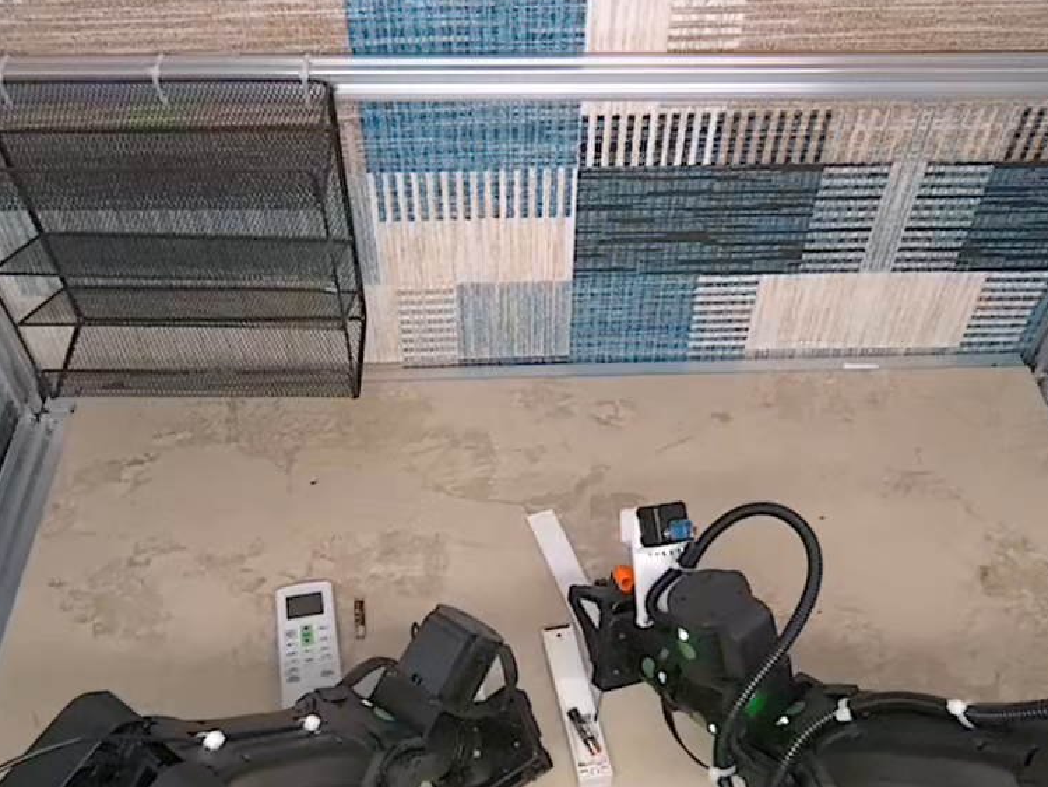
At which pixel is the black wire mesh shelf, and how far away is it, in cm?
(144, 238), 112.9 cm
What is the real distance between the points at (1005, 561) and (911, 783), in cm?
54.6
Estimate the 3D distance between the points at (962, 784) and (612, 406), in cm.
69.1
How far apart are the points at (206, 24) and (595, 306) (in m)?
0.511
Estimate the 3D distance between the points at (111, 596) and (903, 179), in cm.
91.6
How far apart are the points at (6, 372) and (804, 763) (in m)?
0.980
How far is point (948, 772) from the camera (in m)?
0.576
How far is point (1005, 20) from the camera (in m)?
0.971
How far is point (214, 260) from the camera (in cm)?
114.7
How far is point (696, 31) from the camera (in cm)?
97.3
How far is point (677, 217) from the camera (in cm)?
113.7
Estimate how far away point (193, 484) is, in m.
1.146
